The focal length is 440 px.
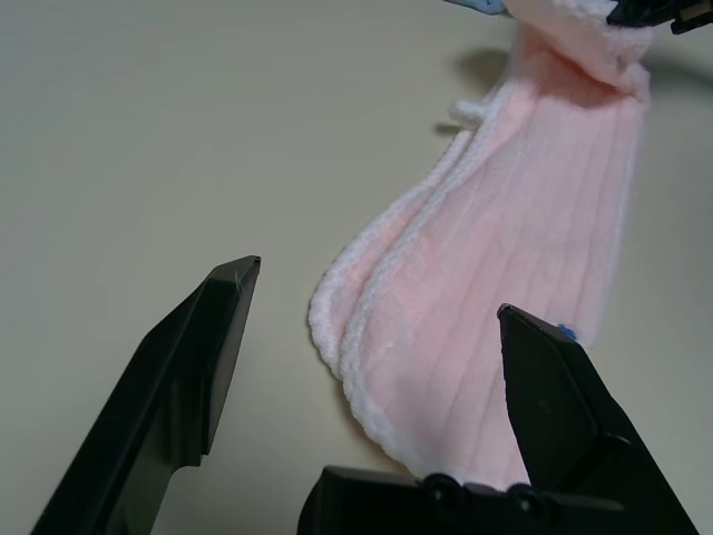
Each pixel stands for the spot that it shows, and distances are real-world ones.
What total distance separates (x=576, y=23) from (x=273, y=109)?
21.5 cm

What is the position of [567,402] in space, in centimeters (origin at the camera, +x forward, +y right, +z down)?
(9.1, 4.4, 2.8)

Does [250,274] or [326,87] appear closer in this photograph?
[250,274]

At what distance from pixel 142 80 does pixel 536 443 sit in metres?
0.345

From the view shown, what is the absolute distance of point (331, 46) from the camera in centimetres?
36.2

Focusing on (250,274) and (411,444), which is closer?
(250,274)

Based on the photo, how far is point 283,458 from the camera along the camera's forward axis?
17.7 centimetres

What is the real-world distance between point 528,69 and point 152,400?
0.349 m

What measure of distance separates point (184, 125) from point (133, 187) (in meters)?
0.060

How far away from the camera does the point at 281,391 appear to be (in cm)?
19.3

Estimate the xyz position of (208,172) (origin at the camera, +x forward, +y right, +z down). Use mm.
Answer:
(272, -91, -61)

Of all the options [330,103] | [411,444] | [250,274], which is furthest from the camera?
[330,103]

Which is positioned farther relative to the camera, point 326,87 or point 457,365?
point 326,87

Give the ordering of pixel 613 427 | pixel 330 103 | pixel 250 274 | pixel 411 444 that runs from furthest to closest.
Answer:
pixel 330 103 > pixel 411 444 > pixel 250 274 > pixel 613 427

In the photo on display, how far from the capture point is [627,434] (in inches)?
3.18

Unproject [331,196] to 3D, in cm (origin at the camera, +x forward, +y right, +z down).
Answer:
(26.3, -1.5, -4.4)

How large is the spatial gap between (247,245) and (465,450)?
149mm

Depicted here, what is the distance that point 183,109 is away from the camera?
0.995 feet

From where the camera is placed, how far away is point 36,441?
181 millimetres

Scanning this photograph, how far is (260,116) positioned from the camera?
0.997ft

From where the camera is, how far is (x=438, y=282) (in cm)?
22.3

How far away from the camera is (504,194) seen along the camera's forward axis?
0.257m

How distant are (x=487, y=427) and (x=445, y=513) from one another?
0.134 m
